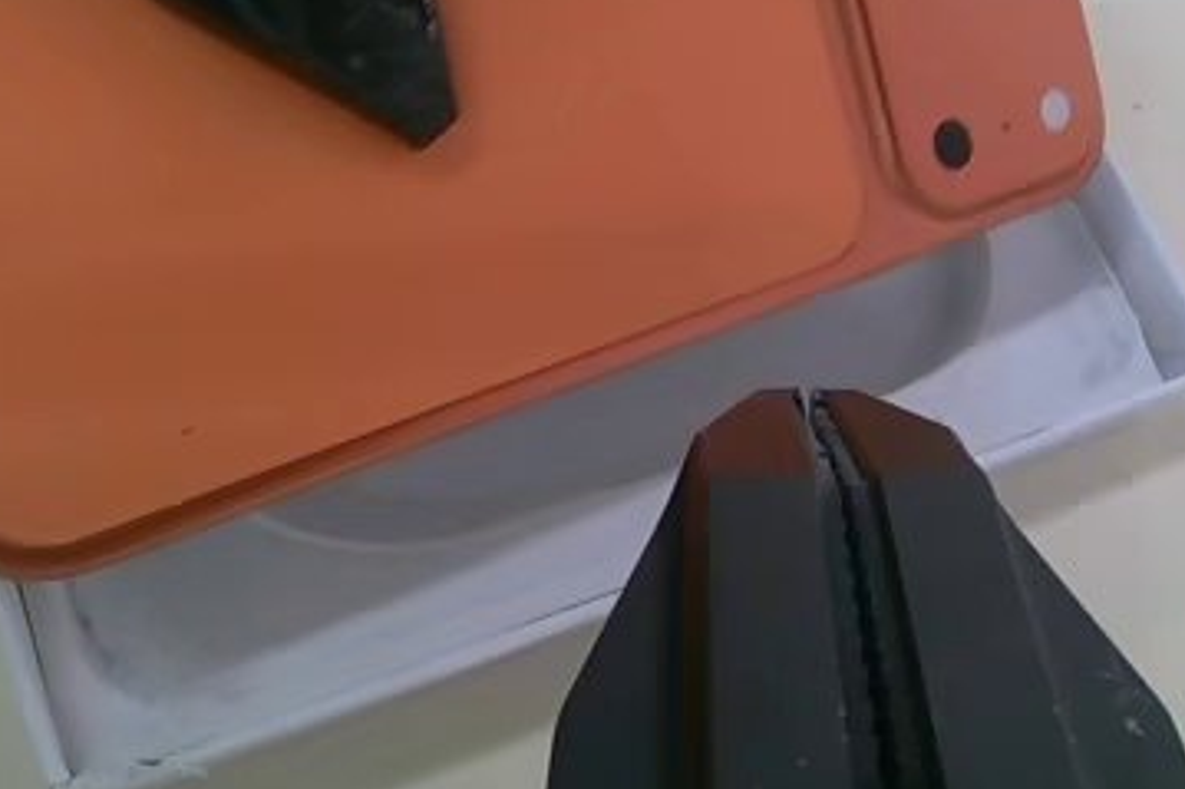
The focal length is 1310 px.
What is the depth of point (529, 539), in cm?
18.3
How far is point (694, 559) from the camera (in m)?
0.072
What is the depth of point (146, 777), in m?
0.157
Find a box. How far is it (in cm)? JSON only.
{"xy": [242, 635], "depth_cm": 16.7}
